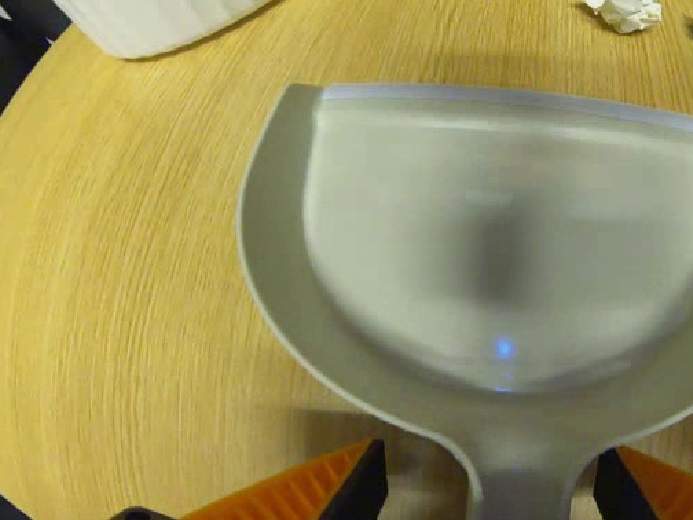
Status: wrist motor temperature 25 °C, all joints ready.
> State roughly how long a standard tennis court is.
A standard tennis court is about 23.8 metres long.
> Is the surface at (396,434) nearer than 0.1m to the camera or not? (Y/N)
N
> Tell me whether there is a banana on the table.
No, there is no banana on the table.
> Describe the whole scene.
A grey dustpan is held over a round wooden table, with orange and black gripper fingers at the bottom of the view. A crumpled white piece lies near the top right, and part of a white container shows at the top left.
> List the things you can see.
I can see a grey dustpan, a wooden table, a crumpled white piece, part of a white container, and orange and black gripper fingers.
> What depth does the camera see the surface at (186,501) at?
approx. 0.167m
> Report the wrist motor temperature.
25 °C.
